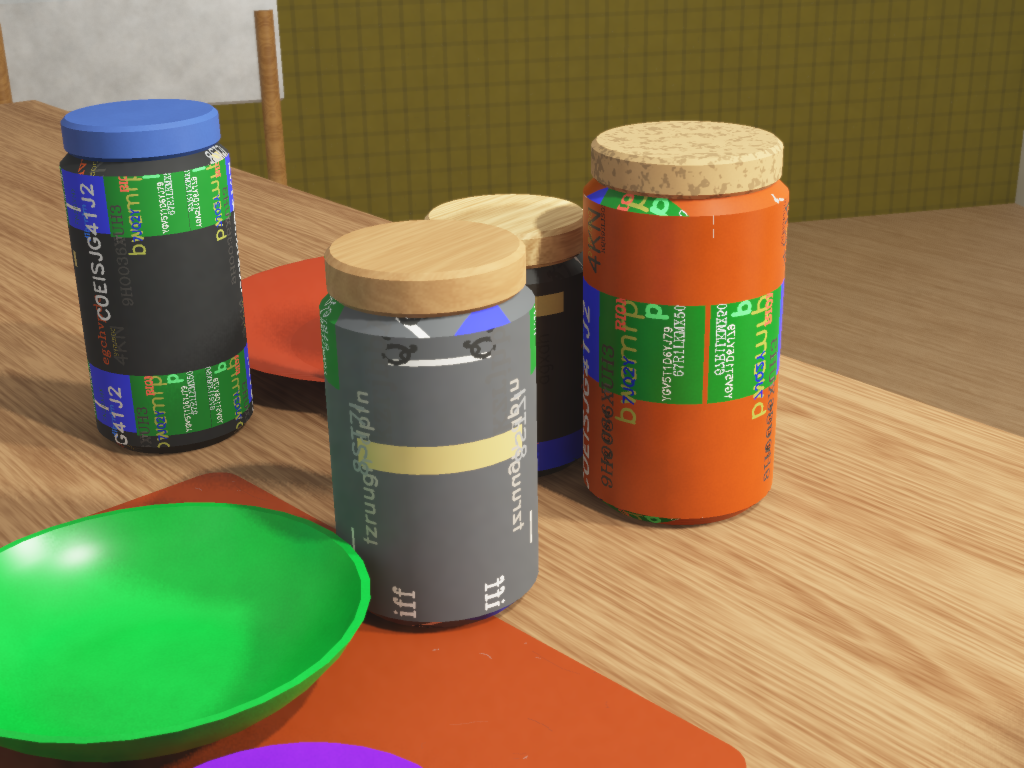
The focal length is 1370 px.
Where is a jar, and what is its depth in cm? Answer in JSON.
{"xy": [433, 416], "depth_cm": 44.7}
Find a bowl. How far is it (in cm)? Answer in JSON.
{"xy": [167, 627], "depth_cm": 48.0}
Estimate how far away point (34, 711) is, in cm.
43.5
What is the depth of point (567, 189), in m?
3.734
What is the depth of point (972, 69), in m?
3.894
